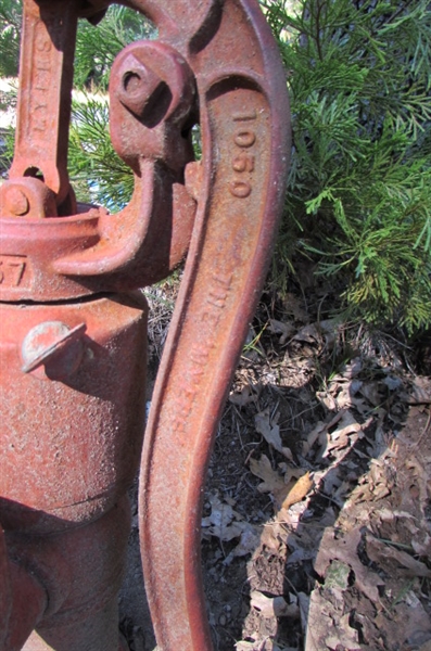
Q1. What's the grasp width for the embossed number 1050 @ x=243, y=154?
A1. 1.0 cm

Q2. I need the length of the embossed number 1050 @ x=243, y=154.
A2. 4.9 cm

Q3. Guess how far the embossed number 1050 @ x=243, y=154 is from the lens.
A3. 47.0 cm

